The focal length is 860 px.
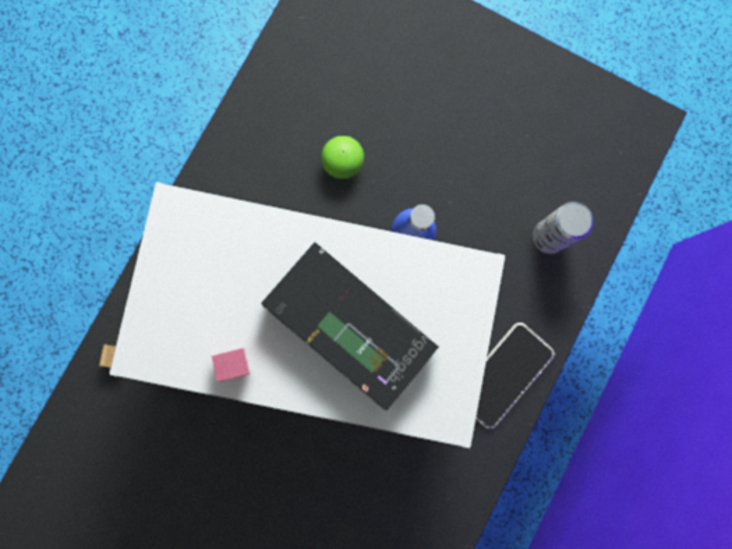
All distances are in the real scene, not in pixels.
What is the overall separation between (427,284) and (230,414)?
17.54 inches

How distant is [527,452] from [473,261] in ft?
3.35

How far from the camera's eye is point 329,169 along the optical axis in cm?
127.4

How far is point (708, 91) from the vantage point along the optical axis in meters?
2.01

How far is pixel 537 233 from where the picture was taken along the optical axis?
50.81 inches

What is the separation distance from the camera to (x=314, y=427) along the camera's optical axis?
49.71 inches

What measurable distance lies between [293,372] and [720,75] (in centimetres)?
152.7

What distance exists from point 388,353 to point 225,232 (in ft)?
0.75

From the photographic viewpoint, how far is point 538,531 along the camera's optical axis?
183.2cm

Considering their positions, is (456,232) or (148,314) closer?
(148,314)

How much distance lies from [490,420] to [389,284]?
406 mm

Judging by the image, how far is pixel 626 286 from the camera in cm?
193.8

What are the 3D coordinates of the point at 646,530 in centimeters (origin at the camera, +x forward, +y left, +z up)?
(135.1, -44.2, -40.3)

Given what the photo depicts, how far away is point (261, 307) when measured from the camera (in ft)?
3.10

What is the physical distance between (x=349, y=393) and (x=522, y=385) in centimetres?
42.6

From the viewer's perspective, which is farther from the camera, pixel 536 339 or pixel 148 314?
pixel 536 339

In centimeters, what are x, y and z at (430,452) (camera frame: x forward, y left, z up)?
(126.8, -9.5, -26.3)

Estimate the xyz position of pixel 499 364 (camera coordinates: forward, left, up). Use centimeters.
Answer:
(128.3, -20.1, -13.5)

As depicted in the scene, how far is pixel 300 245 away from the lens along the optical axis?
0.96 metres

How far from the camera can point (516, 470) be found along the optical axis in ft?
6.13
